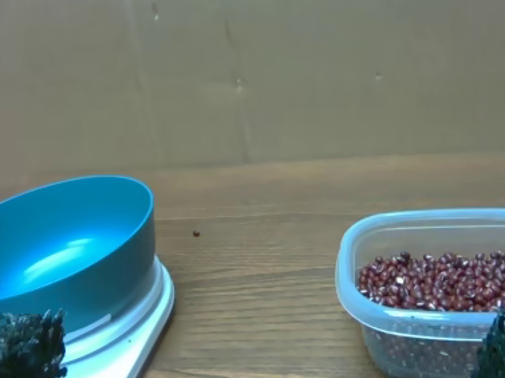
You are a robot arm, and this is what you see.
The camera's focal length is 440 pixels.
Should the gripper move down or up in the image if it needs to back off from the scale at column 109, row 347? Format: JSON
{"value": "up"}

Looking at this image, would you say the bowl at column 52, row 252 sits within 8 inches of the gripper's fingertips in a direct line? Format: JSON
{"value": false}

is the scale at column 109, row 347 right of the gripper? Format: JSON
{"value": false}

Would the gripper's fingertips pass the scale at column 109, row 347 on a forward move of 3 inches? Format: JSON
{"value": false}

